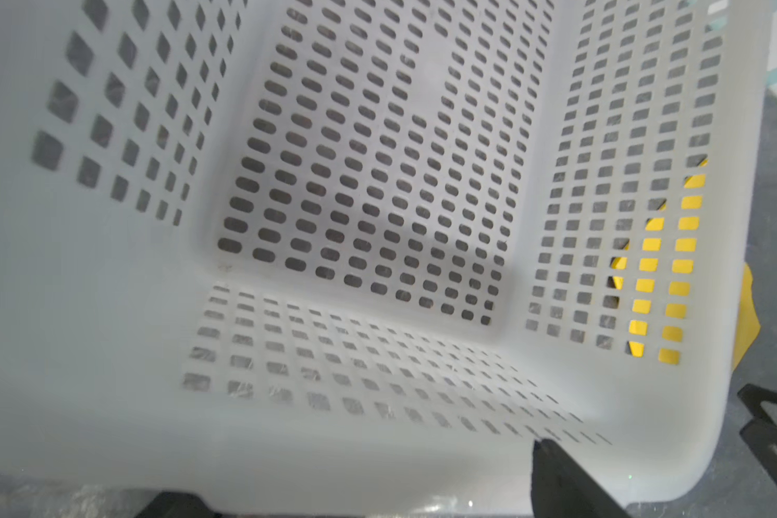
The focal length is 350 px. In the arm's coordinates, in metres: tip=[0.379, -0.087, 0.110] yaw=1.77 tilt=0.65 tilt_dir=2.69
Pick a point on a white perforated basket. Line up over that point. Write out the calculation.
White perforated basket: at (310, 228)
Spot straight below the gripper: (302, 373)
Offset right in the image: about 0.003 m
Offset up in the image: about 0.070 m
Image right, in the arm's axes = (cos(yaw), sin(yaw)) = (cos(1.77), sin(1.77)) = (-0.198, 0.980)
Image up, in the arm's axes = (-sin(yaw), cos(yaw)) = (-0.980, -0.198)
Move = offset right * image right + offset up * image up = 0.003 * (-0.198, 0.980) + 0.070 * (-0.980, -0.198) = (-0.069, -0.011) m
Goal = tip + move = (0.379, -0.087) + (-0.069, -0.011) = (0.310, -0.098) m
Distance to move = sqrt((-0.069)^2 + (-0.011)^2) = 0.070 m
Lined up to begin with (within 0.02 m)? 0.070 >= 0.02, so no
